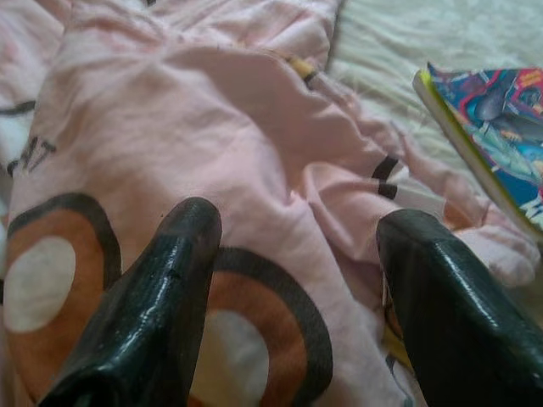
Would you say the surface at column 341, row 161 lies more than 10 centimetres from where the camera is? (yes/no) yes
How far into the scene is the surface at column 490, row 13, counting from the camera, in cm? 47.6 centimetres
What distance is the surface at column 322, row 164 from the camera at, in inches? 8.5 inches
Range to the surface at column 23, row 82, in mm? 263 millimetres
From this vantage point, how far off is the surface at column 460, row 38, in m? 0.425 metres
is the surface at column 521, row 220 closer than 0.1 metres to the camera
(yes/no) no
